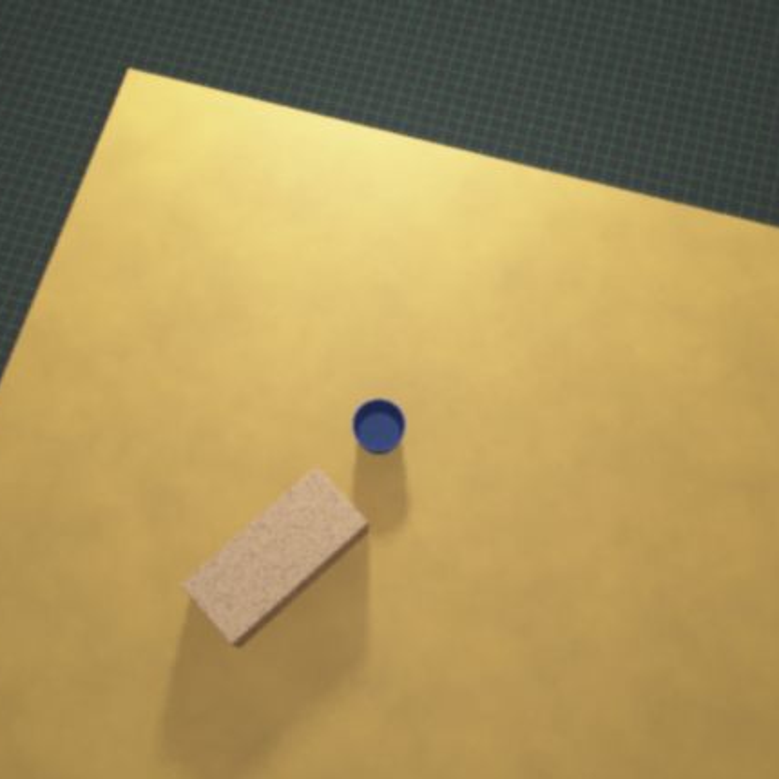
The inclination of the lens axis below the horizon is 72°.
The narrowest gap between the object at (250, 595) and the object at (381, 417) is 4.1 cm.
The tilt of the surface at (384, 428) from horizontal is 1°.
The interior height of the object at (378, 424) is 2.8 cm.
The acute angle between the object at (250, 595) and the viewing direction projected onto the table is 47°.
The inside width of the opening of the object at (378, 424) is 4.3 cm.
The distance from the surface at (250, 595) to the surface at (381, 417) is 19.2 cm.
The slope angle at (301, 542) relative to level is 0°.
